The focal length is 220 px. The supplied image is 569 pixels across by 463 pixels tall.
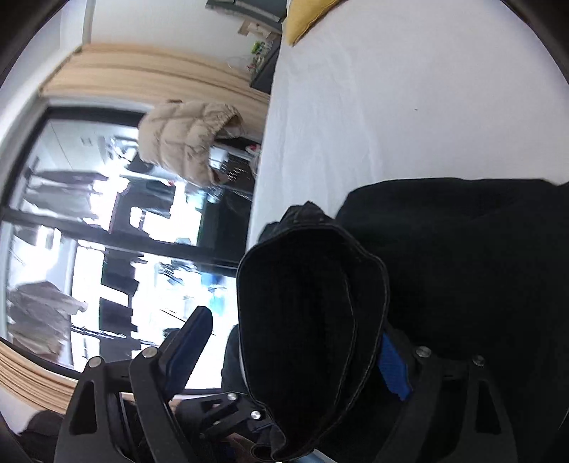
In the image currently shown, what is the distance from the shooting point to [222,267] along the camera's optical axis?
147.5 cm

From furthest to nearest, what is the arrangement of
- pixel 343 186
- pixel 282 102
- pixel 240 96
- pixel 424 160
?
pixel 240 96 → pixel 282 102 → pixel 343 186 → pixel 424 160

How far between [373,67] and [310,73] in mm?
255

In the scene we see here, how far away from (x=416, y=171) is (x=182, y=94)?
6.111ft

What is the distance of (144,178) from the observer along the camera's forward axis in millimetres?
2296

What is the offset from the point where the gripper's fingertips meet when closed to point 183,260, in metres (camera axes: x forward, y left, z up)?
(1.208, 0.668, -0.072)

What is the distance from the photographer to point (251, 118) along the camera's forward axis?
159.3 cm

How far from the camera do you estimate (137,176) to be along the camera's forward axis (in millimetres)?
2230

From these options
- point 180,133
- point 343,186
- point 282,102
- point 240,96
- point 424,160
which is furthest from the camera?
point 240,96

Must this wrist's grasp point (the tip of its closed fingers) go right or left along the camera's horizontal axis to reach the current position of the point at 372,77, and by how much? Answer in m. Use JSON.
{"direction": "right", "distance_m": 0.135}

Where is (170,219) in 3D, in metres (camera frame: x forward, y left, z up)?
(2.763, 1.607, 0.345)

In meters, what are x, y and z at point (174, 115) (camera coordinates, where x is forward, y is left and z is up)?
(1.162, 0.747, 0.871)

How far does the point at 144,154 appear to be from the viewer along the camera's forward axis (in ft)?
3.86

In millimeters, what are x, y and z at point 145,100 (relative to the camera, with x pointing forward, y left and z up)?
(1165, 1083, 1109)

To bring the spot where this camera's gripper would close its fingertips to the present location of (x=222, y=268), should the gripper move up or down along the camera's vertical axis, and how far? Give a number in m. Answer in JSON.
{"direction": "down", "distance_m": 0.135}

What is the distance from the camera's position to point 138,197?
91.82 inches

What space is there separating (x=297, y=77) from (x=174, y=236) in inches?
110.93

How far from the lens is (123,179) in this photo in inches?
86.44

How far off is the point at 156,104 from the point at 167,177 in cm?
123.7

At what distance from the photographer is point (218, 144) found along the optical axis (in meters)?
1.44

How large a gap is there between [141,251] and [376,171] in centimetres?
144.0

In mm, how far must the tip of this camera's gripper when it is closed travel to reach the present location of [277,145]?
482

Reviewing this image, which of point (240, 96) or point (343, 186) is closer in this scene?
point (343, 186)

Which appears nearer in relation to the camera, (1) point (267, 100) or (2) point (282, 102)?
(2) point (282, 102)

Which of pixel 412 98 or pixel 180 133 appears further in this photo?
pixel 180 133

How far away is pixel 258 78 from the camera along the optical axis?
150.3cm

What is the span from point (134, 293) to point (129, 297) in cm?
9.2
